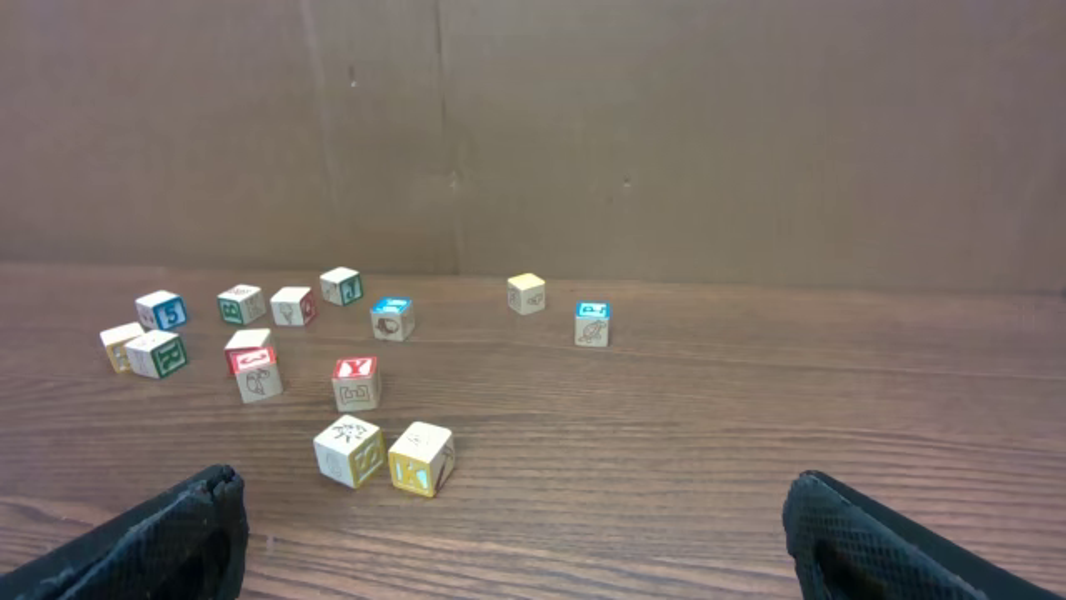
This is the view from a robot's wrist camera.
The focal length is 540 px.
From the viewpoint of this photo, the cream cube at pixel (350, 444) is 34cm away.
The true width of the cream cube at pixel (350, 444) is 4cm.
